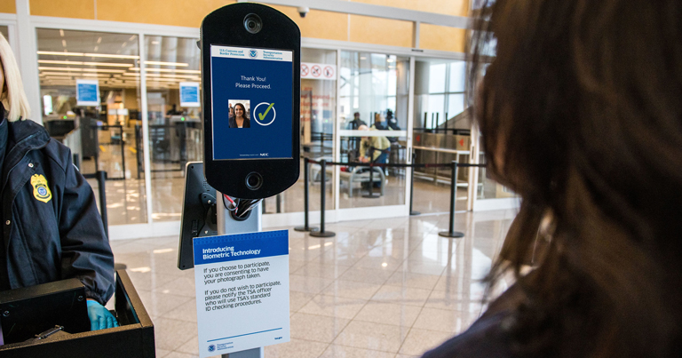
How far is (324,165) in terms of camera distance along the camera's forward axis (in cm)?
546

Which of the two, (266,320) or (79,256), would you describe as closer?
(266,320)

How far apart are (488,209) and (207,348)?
23.9 ft

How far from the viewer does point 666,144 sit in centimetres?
38

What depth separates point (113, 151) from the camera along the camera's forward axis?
6.32 metres

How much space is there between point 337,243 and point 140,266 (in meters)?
2.13

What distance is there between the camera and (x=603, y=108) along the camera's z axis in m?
0.40

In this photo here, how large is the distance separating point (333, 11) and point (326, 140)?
1784 millimetres

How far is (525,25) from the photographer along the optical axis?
0.44 meters

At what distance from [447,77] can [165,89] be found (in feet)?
16.5

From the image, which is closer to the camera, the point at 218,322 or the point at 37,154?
the point at 218,322

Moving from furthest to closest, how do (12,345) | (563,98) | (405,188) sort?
1. (405,188)
2. (12,345)
3. (563,98)

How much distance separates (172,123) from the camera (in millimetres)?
5879

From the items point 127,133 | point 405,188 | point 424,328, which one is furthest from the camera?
point 405,188

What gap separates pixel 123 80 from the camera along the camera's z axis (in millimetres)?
5504

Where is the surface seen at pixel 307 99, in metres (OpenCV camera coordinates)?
(-0.46, -1.11, 6.28)

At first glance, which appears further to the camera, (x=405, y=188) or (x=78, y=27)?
(x=405, y=188)

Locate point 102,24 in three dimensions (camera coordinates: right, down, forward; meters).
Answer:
(-2.69, -1.74, 5.08)

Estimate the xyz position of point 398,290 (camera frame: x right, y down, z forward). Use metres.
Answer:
(0.50, 0.96, 3.92)

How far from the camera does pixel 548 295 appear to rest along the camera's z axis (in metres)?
0.49

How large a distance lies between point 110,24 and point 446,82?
568 centimetres

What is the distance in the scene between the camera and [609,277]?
42cm

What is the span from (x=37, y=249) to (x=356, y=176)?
5764 mm
